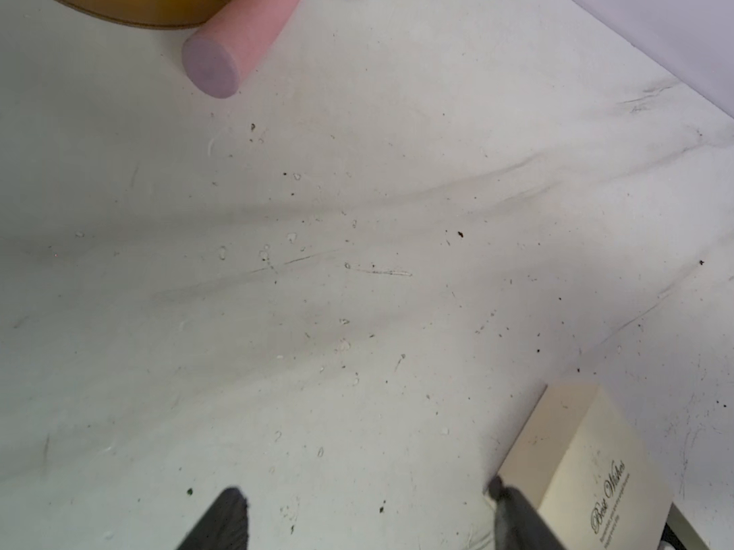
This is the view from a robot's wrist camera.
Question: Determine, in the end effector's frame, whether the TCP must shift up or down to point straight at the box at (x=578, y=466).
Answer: Shift down.

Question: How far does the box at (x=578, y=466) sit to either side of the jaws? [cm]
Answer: My estimate is 10.0 cm to the right.

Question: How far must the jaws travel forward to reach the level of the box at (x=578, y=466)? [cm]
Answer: Looks like 9.6 cm.

